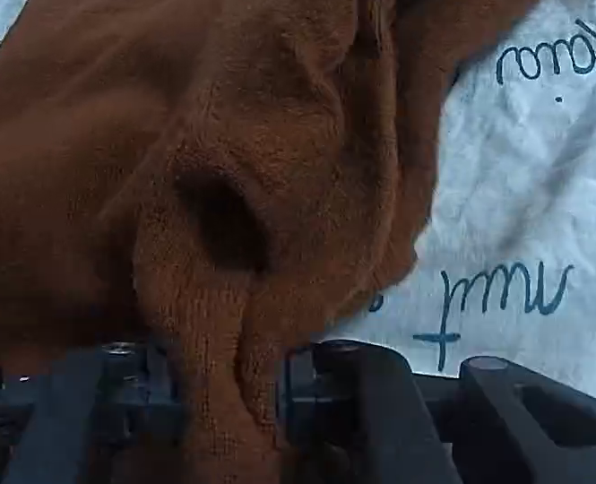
Input: When you look at this picture and think about how far things are from the camera, which would you say is nearer, the spot at column 30, row 280 or the spot at column 440, row 401?
Output: spot at column 440, row 401
Input: Depth difference? the spot at column 439, row 9 vs. the spot at column 389, row 398. In cm, please.
Output: 6.1
Input: what is distance of the spot at column 532, row 202 to the camera
In cm, please.
Output: 14.2
Input: I'd like the distance from the camera to the spot at column 466, row 263. In cm, please.
Output: 14.4
Input: How far would I have to move to get from the spot at column 77, row 429 to the spot at column 389, row 398 in a straight line? In cm, please.
Output: 3.8
Input: Estimate, in the real 3D scene, the distance from the spot at column 439, row 9 to the spot at column 466, row 263. In cm, please.
Output: 5.7
